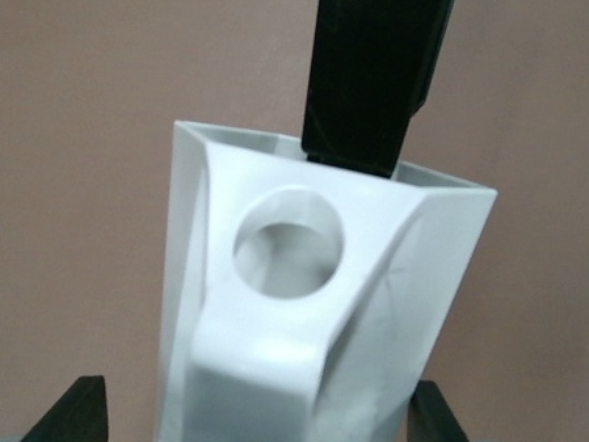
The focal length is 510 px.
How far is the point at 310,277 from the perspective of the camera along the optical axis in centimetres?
12.4

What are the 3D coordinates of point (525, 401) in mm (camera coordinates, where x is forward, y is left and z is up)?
(536, -243, -190)

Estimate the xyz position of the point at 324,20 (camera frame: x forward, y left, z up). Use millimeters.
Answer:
(153, -9, 61)

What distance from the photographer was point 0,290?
506mm

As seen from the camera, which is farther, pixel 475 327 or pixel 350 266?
pixel 475 327

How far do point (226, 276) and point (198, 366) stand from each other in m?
0.02

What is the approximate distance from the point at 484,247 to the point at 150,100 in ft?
1.33

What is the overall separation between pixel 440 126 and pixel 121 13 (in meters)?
0.39

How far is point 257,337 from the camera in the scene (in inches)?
3.88

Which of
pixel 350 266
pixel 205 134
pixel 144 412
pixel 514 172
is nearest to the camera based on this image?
pixel 350 266

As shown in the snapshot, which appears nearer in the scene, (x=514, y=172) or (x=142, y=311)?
(x=142, y=311)

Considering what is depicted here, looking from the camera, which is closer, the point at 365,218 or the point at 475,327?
the point at 365,218

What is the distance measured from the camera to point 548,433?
532 mm

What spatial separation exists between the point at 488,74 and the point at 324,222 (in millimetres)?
565

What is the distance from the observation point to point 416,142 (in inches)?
22.93

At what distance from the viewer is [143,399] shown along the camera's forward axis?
0.50m

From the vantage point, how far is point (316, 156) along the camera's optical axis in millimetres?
176

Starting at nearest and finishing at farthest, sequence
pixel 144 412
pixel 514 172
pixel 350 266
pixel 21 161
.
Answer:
pixel 350 266, pixel 144 412, pixel 21 161, pixel 514 172

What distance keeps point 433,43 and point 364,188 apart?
5.9 cm

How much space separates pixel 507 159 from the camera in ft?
1.93

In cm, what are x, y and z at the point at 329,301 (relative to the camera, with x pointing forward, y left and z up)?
(10.6, -0.7, -1.7)

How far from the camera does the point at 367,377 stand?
0.448 ft

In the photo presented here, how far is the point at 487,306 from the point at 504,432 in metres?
0.13
